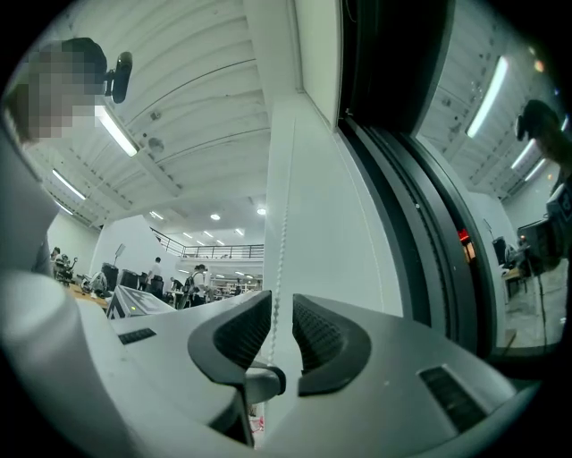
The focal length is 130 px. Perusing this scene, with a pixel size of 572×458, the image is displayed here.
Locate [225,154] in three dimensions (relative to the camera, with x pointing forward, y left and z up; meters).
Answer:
(1.362, 0.657, 0.846)

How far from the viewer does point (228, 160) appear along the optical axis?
4.717 ft

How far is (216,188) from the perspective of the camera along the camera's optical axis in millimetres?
1717

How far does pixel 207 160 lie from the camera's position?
141.2 centimetres

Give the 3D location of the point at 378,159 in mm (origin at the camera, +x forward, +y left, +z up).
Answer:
(253, -219, 158)

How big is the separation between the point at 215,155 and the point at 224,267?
10.464 feet

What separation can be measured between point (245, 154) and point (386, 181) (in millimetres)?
1501

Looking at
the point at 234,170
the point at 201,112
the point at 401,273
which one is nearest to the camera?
the point at 401,273

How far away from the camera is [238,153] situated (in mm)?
1362

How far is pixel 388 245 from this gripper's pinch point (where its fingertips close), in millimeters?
226

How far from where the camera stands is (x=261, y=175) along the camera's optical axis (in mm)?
1641

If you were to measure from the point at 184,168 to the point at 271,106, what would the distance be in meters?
1.388

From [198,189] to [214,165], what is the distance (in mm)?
500

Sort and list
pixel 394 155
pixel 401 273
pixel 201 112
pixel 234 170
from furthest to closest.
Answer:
pixel 234 170
pixel 201 112
pixel 394 155
pixel 401 273

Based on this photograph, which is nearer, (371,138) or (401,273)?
(401,273)

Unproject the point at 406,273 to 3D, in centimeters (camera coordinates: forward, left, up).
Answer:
(17.0, -20.2, -7.4)

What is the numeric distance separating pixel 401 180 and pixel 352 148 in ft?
0.572

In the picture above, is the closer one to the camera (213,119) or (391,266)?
(391,266)

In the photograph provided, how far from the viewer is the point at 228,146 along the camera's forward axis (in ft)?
4.169

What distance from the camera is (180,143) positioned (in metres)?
1.150

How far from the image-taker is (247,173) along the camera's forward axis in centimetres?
162.0

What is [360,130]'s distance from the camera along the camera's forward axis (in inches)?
11.59

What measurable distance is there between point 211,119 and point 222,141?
26.6 cm

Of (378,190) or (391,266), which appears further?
(378,190)

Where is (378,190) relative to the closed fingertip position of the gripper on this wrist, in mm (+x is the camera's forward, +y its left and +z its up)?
(138, -207, 132)

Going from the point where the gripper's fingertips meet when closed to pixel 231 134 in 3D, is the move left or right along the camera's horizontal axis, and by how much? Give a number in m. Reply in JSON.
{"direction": "left", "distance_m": 0.520}
